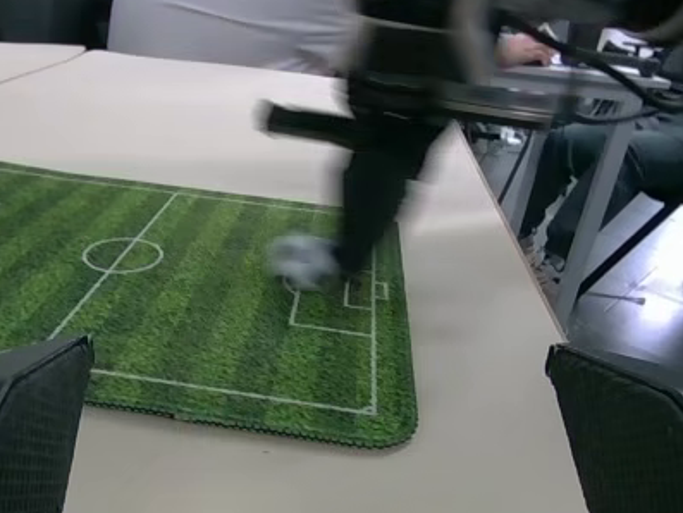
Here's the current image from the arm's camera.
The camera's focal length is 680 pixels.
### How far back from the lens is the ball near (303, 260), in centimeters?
Looks like 28.2 cm.

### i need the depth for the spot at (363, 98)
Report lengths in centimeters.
27.3 cm.

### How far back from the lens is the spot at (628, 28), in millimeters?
I'd estimate 324 mm.

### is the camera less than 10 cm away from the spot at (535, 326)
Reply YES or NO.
NO

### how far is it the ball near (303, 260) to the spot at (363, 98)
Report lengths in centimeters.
Around 6.8 cm.

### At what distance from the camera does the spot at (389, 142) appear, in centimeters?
27.4 cm, roughly.

